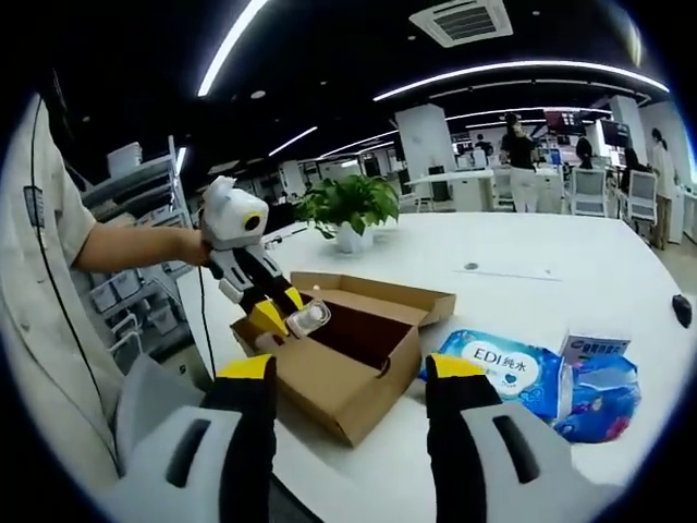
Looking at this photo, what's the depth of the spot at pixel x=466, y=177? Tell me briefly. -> 2.72 metres.
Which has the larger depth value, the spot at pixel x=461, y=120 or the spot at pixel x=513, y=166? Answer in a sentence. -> I think the spot at pixel x=461, y=120.
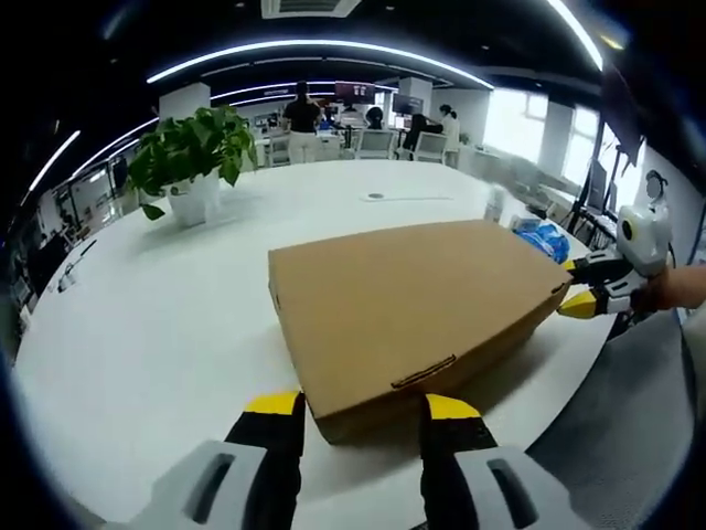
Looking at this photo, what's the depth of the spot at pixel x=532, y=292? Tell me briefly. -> 0.16 metres.
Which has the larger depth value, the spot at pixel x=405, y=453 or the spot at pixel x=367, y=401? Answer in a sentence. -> I think the spot at pixel x=405, y=453.
